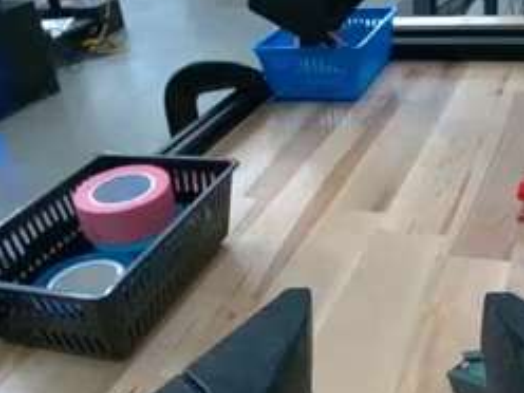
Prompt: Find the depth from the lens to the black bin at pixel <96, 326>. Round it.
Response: About 0.35 m

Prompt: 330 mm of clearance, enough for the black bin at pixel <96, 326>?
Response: Yes

